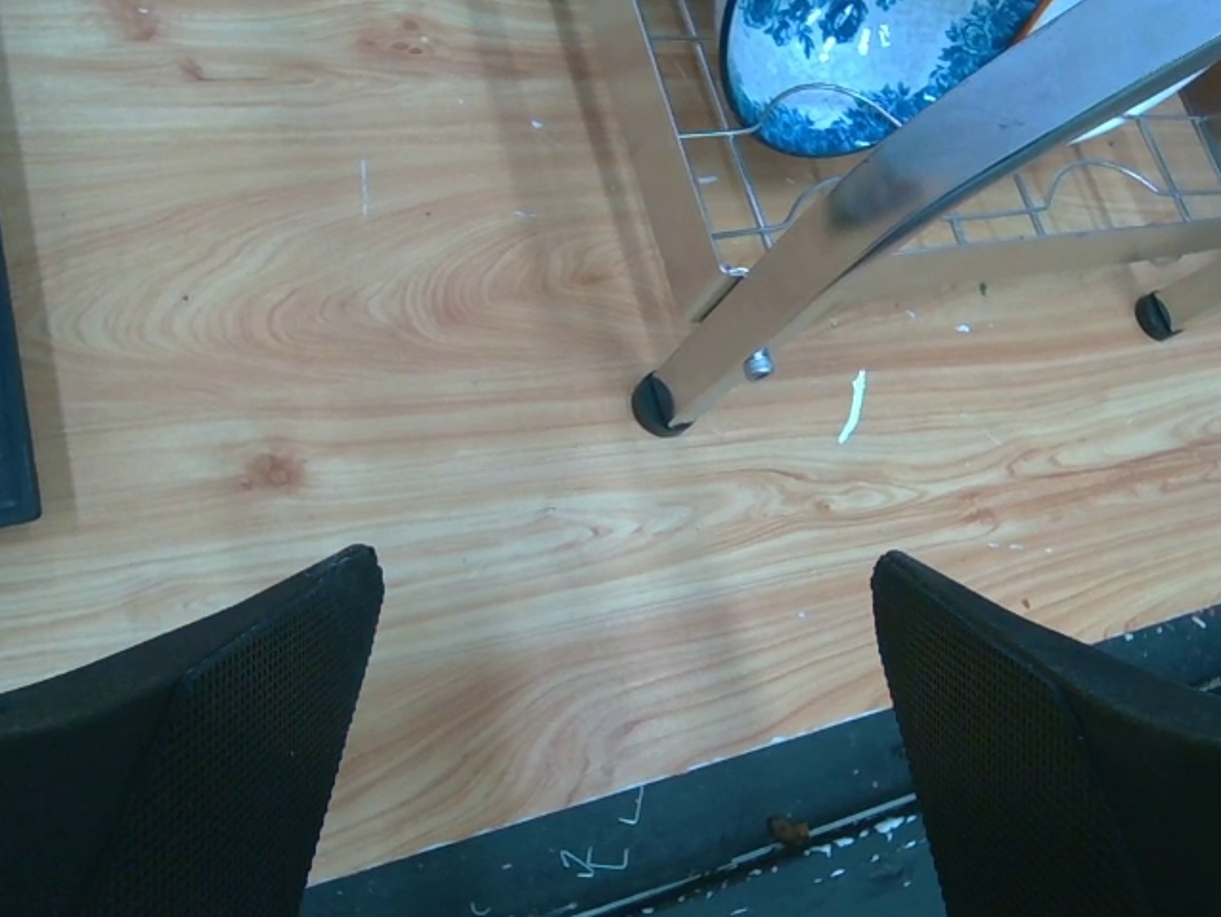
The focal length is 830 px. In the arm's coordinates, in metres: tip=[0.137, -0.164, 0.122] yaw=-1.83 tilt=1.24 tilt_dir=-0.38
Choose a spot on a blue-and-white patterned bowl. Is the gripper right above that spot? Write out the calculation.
Blue-and-white patterned bowl: at (888, 46)
Where the gripper would land: (500, 645)
Error right in the picture: about 0.116 m
Error up in the picture: about 0.215 m
Picture right, in the arm's axes = (cos(yaw), sin(yaw)) = (cos(-1.83), sin(-1.83)) = (-0.256, -0.967)
Picture up, in the arm's axes = (-sin(yaw), cos(yaw)) = (0.967, -0.256)
Move = error right * picture right + error up * picture up = 0.116 * (-0.256, -0.967) + 0.215 * (0.967, -0.256) = (0.178, -0.167) m
Target = tip + move = (0.137, -0.164) + (0.178, -0.167) = (0.315, -0.331) m
Length of the move = sqrt(0.178^2 + (-0.167)^2) = 0.244 m
Lined up (within 0.02 m)? 0.244 >= 0.02, so no
